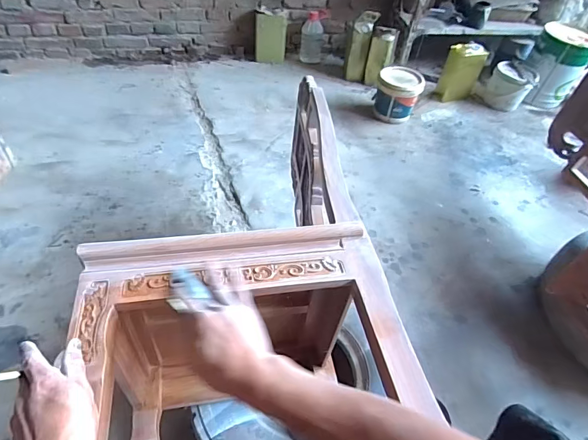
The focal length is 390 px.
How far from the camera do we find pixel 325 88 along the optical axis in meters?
1.949

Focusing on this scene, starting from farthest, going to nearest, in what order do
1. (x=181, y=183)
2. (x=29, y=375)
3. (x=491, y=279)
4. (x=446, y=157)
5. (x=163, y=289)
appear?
1. (x=446, y=157)
2. (x=181, y=183)
3. (x=491, y=279)
4. (x=163, y=289)
5. (x=29, y=375)

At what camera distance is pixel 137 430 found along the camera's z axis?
729 millimetres

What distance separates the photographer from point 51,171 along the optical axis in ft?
4.720

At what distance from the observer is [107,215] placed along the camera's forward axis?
1313 millimetres

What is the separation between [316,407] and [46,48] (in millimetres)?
2261

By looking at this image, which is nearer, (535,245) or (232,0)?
(535,245)

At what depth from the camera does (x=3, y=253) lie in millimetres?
1196

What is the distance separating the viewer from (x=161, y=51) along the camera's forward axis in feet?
6.662

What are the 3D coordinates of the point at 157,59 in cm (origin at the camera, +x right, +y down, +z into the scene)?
(-73.1, -86.1, 204.3)

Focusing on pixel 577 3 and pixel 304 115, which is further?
pixel 577 3

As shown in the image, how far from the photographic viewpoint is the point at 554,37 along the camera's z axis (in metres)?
1.814

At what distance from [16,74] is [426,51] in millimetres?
2075

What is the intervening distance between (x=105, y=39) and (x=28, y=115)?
1.854 feet

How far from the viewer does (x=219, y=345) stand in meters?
0.415

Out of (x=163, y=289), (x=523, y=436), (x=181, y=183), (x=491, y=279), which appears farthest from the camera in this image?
(x=181, y=183)

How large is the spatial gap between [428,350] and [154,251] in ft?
2.831

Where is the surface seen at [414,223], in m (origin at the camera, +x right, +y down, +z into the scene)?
(0.424, 0.011, 1.380)

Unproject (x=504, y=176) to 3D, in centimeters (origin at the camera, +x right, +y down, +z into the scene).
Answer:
(86.4, -17.9, 161.7)

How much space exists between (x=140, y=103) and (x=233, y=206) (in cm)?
77.7

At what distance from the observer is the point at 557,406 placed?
0.989 meters

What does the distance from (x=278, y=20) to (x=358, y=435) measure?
2.001 m

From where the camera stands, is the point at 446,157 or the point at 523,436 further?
the point at 446,157
